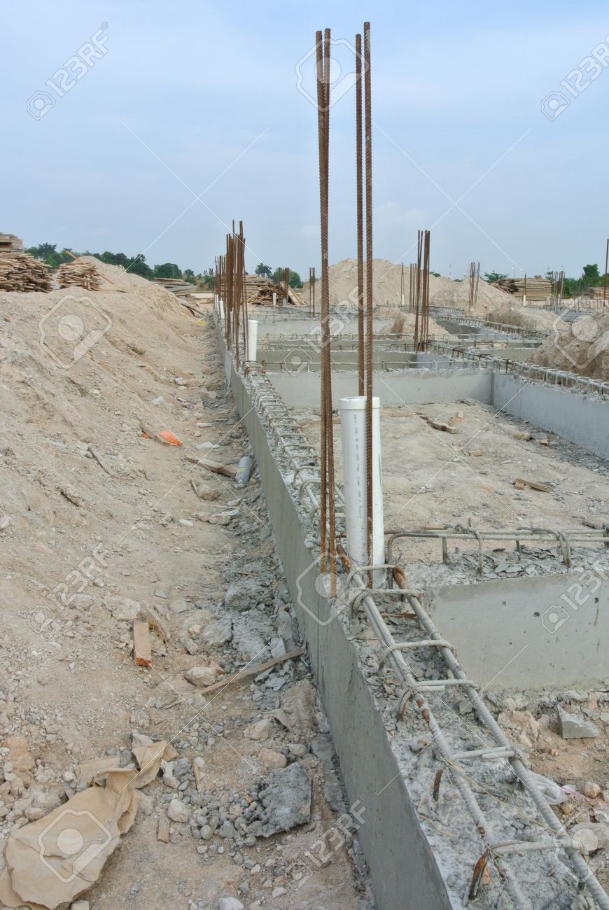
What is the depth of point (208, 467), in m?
5.423
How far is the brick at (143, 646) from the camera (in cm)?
263.0
